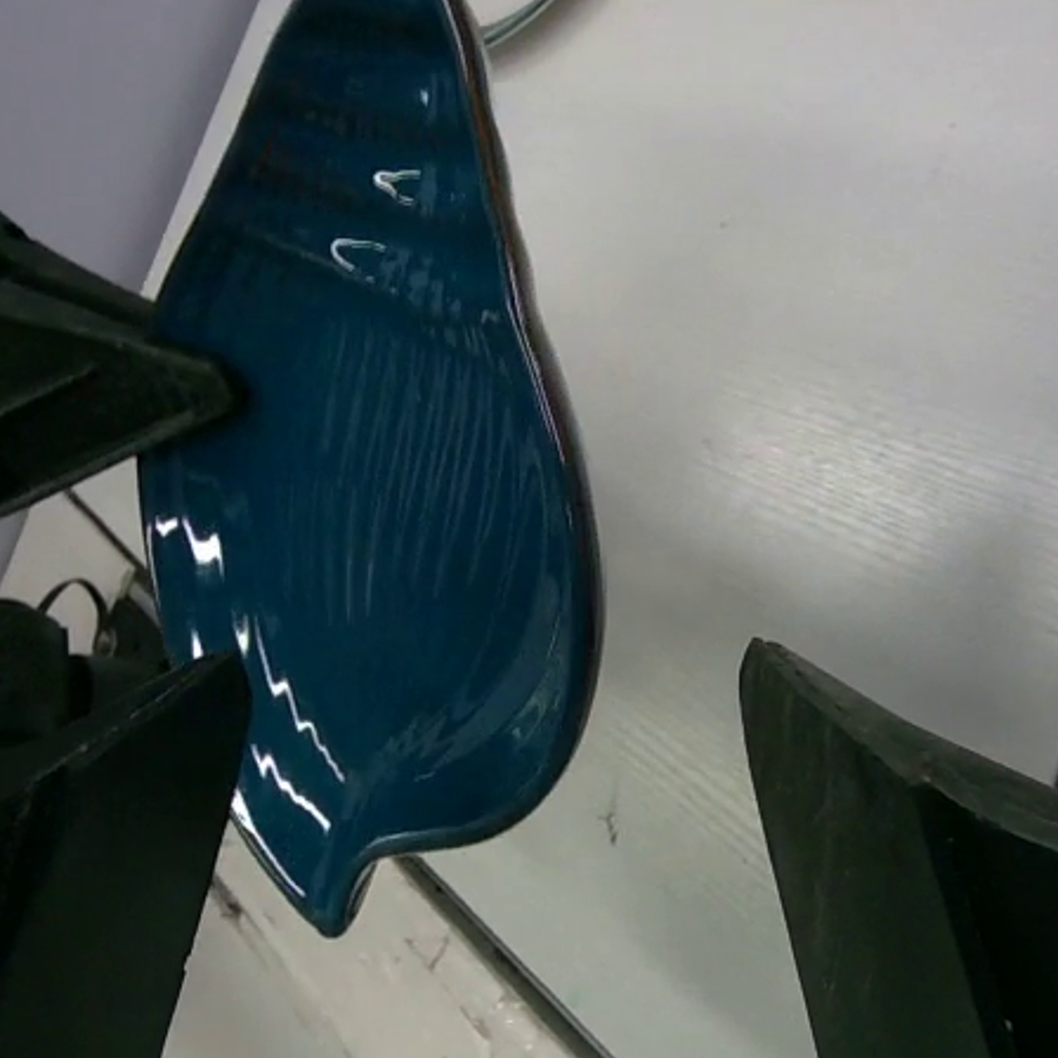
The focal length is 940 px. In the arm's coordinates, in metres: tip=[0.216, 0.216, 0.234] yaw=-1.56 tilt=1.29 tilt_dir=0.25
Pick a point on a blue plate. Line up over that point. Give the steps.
Blue plate: at (376, 534)
Spot straight below the gripper: (550, 675)
Gap right in the image: about -0.050 m
Gap up in the image: about 0.038 m
Image right, in the arm's axes = (cos(yaw), sin(yaw)) = (cos(-1.56), sin(-1.56)) = (0.011, -1.000)
Image up, in the arm's axes = (-sin(yaw), cos(yaw)) = (1.000, 0.011)
Move = gap right * image right + gap up * image up = -0.050 * (0.011, -1.000) + 0.038 * (1.000, 0.011) = (0.037, 0.050) m
Target = tip + move = (0.216, 0.216) + (0.037, 0.050) = (0.253, 0.266) m
Distance to move = sqrt(0.037^2 + 0.050^2) = 0.062 m
Lined up before moving (within 0.02 m)? 0.062 >= 0.02, so no
